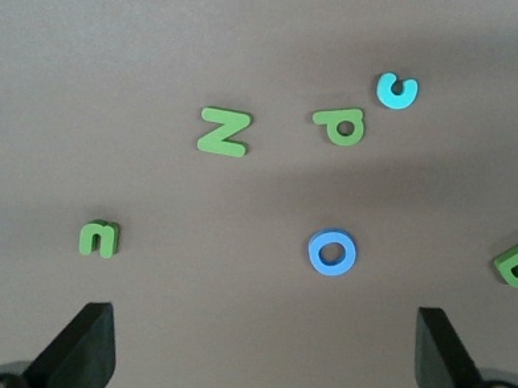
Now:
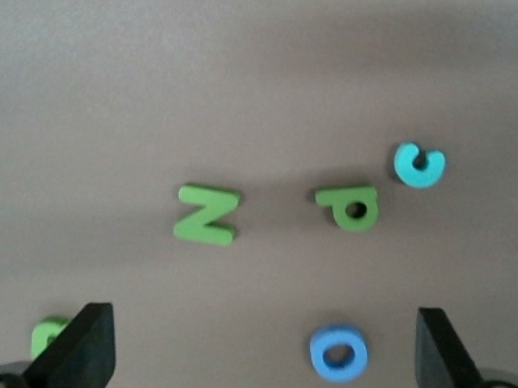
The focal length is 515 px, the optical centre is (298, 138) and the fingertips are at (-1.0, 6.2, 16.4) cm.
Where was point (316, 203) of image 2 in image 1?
[314, 122]
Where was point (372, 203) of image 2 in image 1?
[359, 122]
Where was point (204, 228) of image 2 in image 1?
[222, 142]
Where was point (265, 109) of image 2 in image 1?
[273, 44]
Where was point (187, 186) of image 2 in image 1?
[209, 107]
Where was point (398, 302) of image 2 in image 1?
[380, 207]
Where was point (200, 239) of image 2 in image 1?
[219, 151]
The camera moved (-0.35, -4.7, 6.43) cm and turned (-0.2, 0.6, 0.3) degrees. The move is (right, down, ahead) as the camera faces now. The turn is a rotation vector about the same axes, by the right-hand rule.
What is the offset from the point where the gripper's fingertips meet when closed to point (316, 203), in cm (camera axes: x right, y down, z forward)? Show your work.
Match in image 1: (314, 122)
Lens distortion: small
Corrected for the turn = (314, 122) rotated by (0.2, -0.6, -0.3) degrees = (309, 120)
Parallax in y = 120 - 203 = -83 px
Pixels from centre = 120 - 138 = -18 px
Depth = (focal length * move down - pixels from centre * move ahead) / parallax = (515 * (-4.7) - (-18) * 6.43) / (-83) = (-2420.5 - (-115.74)) / (-83) = -2304.76 / (-83) = 27.8 cm
Right of the camera = (x - centre x) * depth / focal length = (316 - 298) * 27.8 / 515 = 1.0 cm
Down from the camera = (y - centre y) * depth / focal length = (203 - 138) * 27.8 / 515 = 3.5 cm
From the fingertips = (right, down, depth) - fingertips = (1.0, 3.5, 27.8) - (-1.0, 6.2, 16.4) = (2.0, -2.7, 11.4) cm
Would the fingertips close on that exact spot? no
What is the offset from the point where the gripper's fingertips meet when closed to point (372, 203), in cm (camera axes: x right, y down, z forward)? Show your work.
Match in image 1: (359, 122)
Lens distortion: small
Corrected for the turn = (359, 122) rotated by (0.2, -0.6, -0.3) degrees = (353, 120)
Parallax in y = 120 - 203 = -83 px
Pixels from centre = 120 - 138 = -18 px
Depth = (focal length * move down - pixels from centre * move ahead) / parallax = (515 * (-4.7) - (-18) * 6.43) / (-83) = (-2420.5 - (-115.74)) / (-83) = -2304.76 / (-83) = 27.8 cm
Right of the camera = (x - centre x) * depth / focal length = (372 - 298) * 27.8 / 515 = 4.0 cm
Down from the camera = (y - centre y) * depth / focal length = (203 - 138) * 27.8 / 515 = 3.5 cm
From the fingertips = (right, down, depth) - fingertips = (4.0, 3.5, 27.8) - (-1.0, 6.2, 16.4) = (5.0, -2.7, 11.4) cm
Would the fingertips close on that exact spot? no
